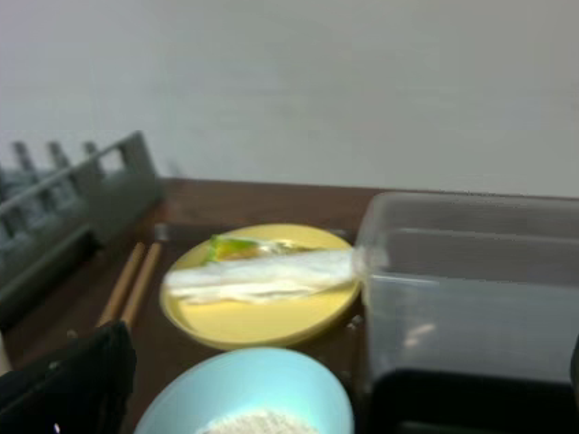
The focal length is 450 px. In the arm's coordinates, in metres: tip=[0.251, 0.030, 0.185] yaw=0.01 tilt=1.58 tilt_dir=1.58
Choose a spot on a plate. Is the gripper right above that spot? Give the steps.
Plate: pixel (229, 325)
Going straight down, the gripper lands: below the picture
Offset right in the picture ≈ -0.119 m
Offset up in the picture ≈ 0.237 m
Picture right, in the arm's axes = (cos(yaw), sin(yaw)) = (cos(0.01), sin(0.01)) = (1.000, 0.010)
Picture up, in the arm's axes = (-sin(yaw), cos(yaw)) = (-0.010, 1.000)
Move = offset right · picture right + offset up · picture up = -0.119 · (1.000, 0.010) + 0.237 · (-0.010, 1.000) = (-0.121, 0.236) m
Target = tip + move = (0.251, 0.030) + (-0.121, 0.236) = (0.130, 0.266) m
Length of the move = √((-0.121)² + 0.236²) = 0.265 m
Lined up (within 0.02 m)? 0.265 ≥ 0.02, so no
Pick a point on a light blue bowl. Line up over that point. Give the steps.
Light blue bowl: pixel (252, 378)
Going straight down, the gripper lands: below the picture
Offset right in the picture ≈ -0.079 m
Offset up in the picture ≈ 0.157 m
Picture right, in the arm's axes = (cos(yaw), sin(yaw)) = (cos(0.01), sin(0.01)) = (1.000, 0.010)
Picture up, in the arm's axes = (-sin(yaw), cos(yaw)) = (-0.010, 1.000)
Move = offset right · picture right + offset up · picture up = -0.079 · (1.000, 0.010) + 0.157 · (-0.010, 1.000) = (-0.081, 0.156) m
Target = tip + move = (0.251, 0.030) + (-0.081, 0.156) = (0.170, 0.186) m
Length of the move = √((-0.081)² + 0.156²) = 0.176 m
Lined up to begin with (within 0.02 m)? 0.176 ≥ 0.02, so no
